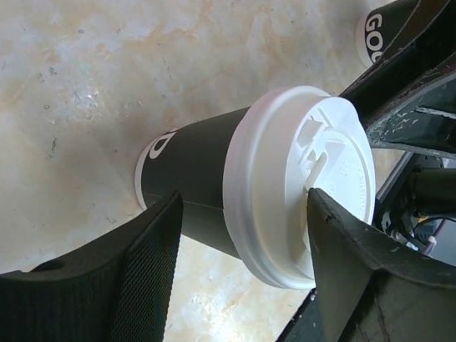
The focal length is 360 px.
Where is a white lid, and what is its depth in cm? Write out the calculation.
Location: (298, 150)
Endpoints: (299, 87), (299, 289)
Apparent size = 289 - 87 = 202 px
Actual size ≈ 8.6 cm
Distance from the camera = focal length × actual size / apparent size = 360 × 8.6 / 202 = 15.3 cm
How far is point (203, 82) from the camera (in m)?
0.256
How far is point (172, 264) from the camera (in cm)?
12.6
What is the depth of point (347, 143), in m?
0.166
